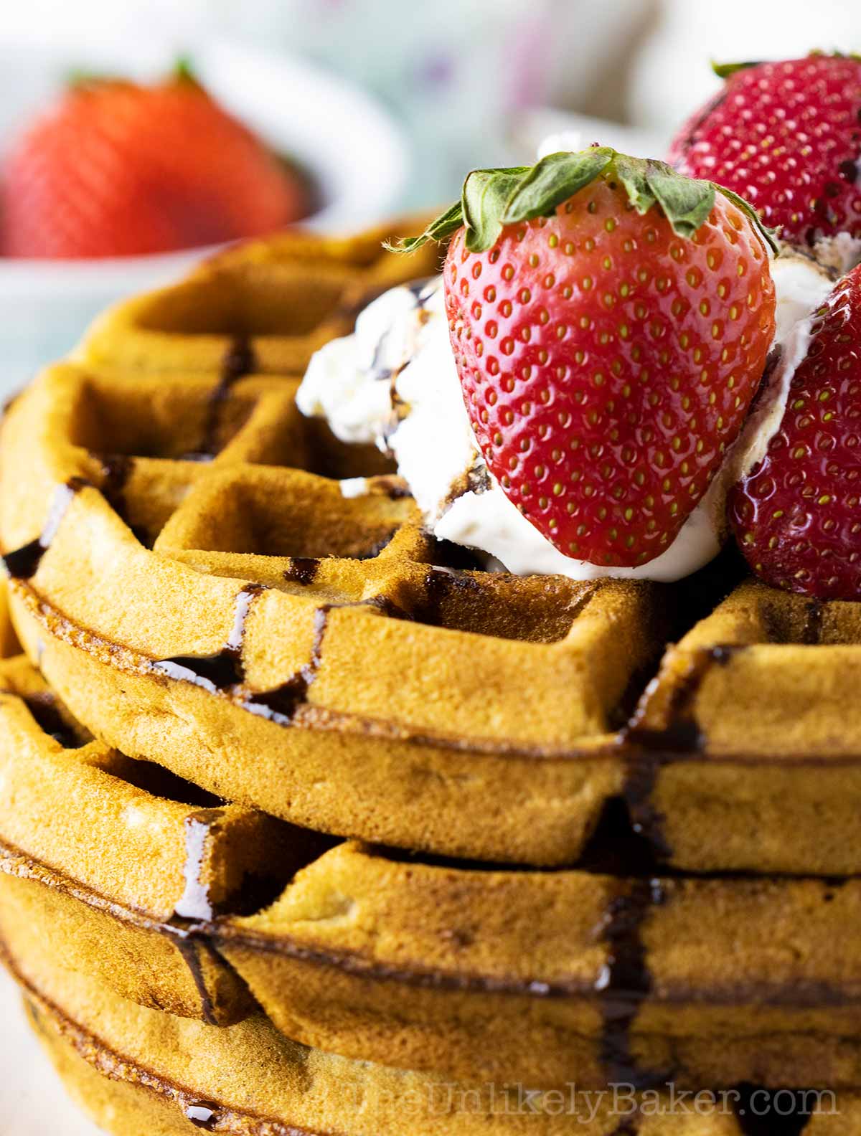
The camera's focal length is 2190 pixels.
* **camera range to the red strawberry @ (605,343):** 8 inches
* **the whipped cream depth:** 9 inches
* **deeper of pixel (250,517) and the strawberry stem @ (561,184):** Pixel (250,517)
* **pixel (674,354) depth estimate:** 8 inches
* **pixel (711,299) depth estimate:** 8 inches
